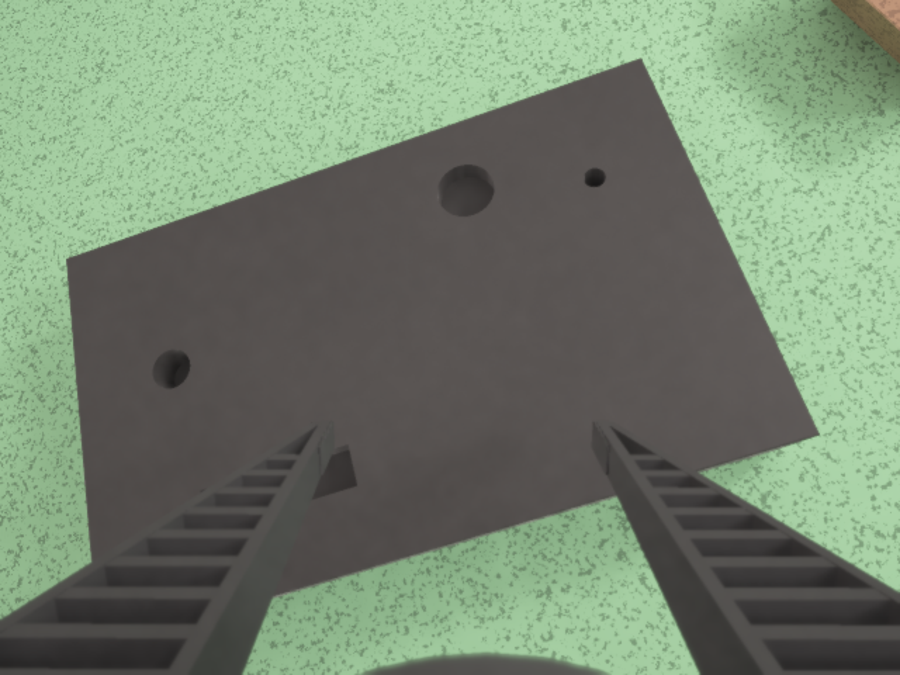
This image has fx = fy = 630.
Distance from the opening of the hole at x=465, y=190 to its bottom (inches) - 0.3 inches
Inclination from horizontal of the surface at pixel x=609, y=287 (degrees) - 0°
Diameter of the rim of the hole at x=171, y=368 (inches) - 0.5 inches
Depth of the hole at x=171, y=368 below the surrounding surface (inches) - 0.5 inches
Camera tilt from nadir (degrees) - 19°
